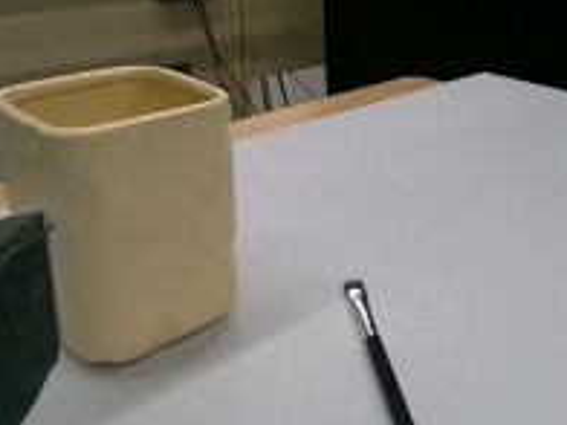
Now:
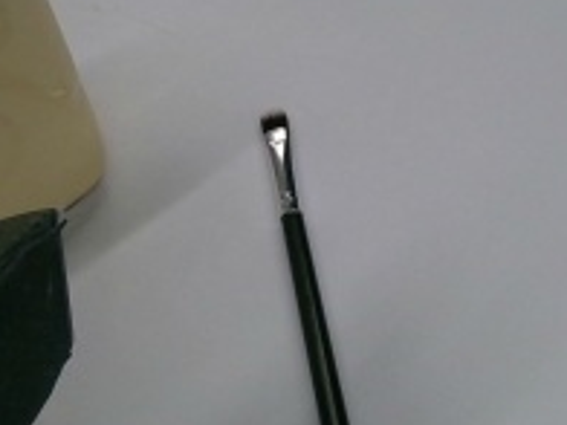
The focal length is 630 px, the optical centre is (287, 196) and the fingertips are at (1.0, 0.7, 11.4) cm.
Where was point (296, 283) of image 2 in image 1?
[380, 379]
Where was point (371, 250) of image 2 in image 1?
[432, 362]
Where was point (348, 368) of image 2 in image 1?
out of view
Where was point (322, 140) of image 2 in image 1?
[387, 297]
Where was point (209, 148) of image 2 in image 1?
[304, 300]
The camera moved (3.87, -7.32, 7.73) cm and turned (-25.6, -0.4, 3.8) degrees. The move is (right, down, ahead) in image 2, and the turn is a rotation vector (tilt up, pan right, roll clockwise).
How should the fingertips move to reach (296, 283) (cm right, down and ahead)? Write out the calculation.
Match in image 1: (380, 379)
Lens distortion: small
Corrected for the turn = (380, 379) rotated by (25.6, 0.4, -3.8) degrees = (385, 85)
Parallax in y = 85 − 283 = -198 px
Pixels from centre = 85 − 196 = -111 px
Depth = (focal length × move down − pixels from centre × move ahead) / parallax = (630 × (-7.32) − (-111) × 7.73) / (-198) = (-4611.6 − (-858.03)) / (-198) = -3753.57 / (-198) = 19.0 cm
Right of the camera = (x − centre x) × depth / focal length = (296 − 287) × 19.0 / 630 = 0.3 cm
Down from the camera = (y − centre y) × depth / focal length = (283 − 196) × 19.0 / 630 = 2.6 cm
Offset = (right, down, depth) − fingertips = (0.3, 2.6, 19.0) − (1.0, 0.7, 11.4) = (-0.7, 1.9, 7.6) cm
Between the fingers? no
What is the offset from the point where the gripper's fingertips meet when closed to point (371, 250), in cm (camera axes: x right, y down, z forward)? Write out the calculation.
Match in image 1: (432, 362)
Lens distortion: small
Corrected for the turn = (432, 362) rotated by (25.6, 0.4, -3.8) degrees = (436, 66)
Parallax in y = 66 − 250 = -184 px
Pixels from centre = 66 − 196 = -130 px
Depth = (focal length × move down − pixels from centre × move ahead) / parallax = (630 × (-7.32) − (-130) × 7.73) / (-184) = (-4611.6 − (-1004.9)) / (-184) = -3606.7 / (-184) = 19.6 cm
Right of the camera = (x − centre x) × depth / focal length = (371 − 287) × 19.6 / 630 = 2.6 cm
Down from the camera = (y − centre y) × depth / focal length = (250 − 196) × 19.6 / 630 = 1.7 cm
Offset = (right, down, depth) − fingertips = (2.6, 1.7, 19.6) − (1.0, 0.7, 11.4) = (1.6, 1.0, 8.2) cm
Between the fingers? no
